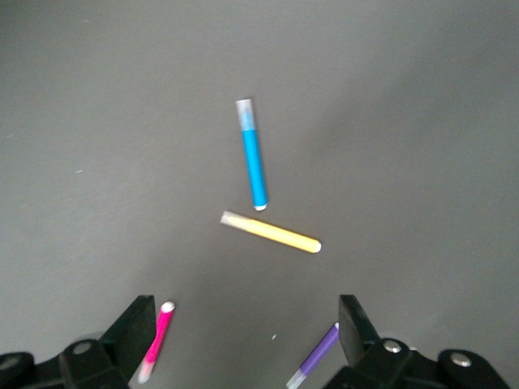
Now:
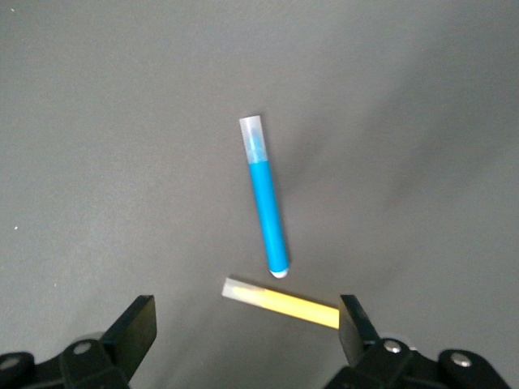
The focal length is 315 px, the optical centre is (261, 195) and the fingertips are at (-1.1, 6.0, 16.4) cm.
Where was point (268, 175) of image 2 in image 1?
[256, 139]
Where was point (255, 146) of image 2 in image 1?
[247, 119]
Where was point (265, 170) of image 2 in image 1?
[254, 136]
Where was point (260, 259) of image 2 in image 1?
[248, 197]
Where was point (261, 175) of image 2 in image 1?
[251, 139]
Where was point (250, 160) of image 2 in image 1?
[243, 128]
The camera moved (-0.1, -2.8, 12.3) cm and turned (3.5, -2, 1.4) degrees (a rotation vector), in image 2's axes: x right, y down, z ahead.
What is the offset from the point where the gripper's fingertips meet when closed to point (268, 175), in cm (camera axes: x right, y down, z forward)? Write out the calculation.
In image 1: (256, 139)
Lens distortion: small, but there's too little parallax to triangulate reliably
Estimated depth ~ 24.7 cm
Right of the camera = (x - centre x) * depth / focal length = (268 - 261) * 24.7 / 315 = 0.5 cm
Down from the camera = (y - centre y) * depth / focal length = (175 - 195) * 24.7 / 315 = -1.6 cm
Offset = (right, down, depth) - fingertips = (0.5, -1.6, 24.7) - (-1.1, 6.0, 16.4) = (1.6, -7.6, 8.3) cm
Is that point where the fingertips would close? no
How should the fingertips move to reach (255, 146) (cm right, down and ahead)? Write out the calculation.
In image 1: (247, 119)
Lens distortion: small
Corrected for the turn = (247, 119) rotated by (-3.5, 2, -1.4) degrees = (257, 139)
Shift in y = 139 - 146 = -7 px, too small to triangulate
Estimated depth ~ 24.3 cm
Right of the camera = (x - centre x) * depth / focal length = (255 - 261) * 24.3 / 315 = -0.5 cm
Down from the camera = (y - centre y) * depth / focal length = (146 - 195) * 24.3 / 315 = -3.8 cm
Offset = (right, down, depth) - fingertips = (-0.5, -3.8, 24.3) - (-1.1, 6.0, 16.4) = (0.6, -9.8, 7.9) cm
Is that point where the fingertips would close? no
